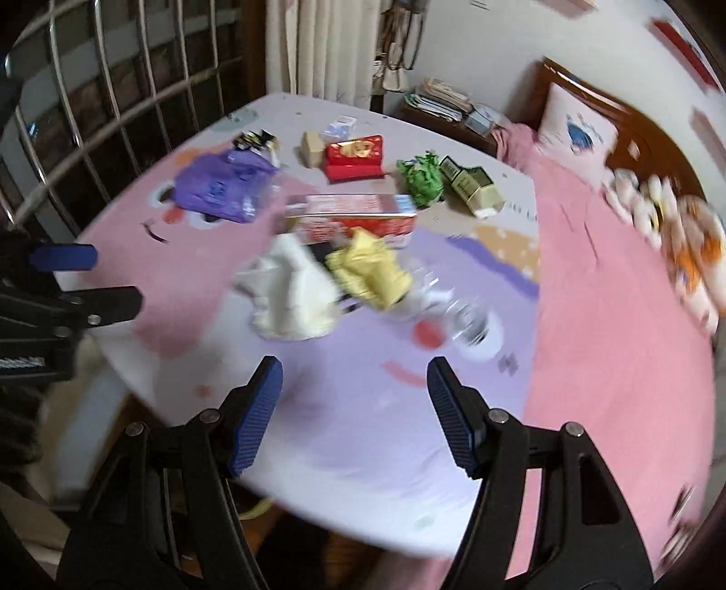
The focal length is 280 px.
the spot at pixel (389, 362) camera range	0.270 m.
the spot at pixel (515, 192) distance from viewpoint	0.463 m.
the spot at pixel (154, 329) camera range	0.262 m.
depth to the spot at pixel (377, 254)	0.288 m.
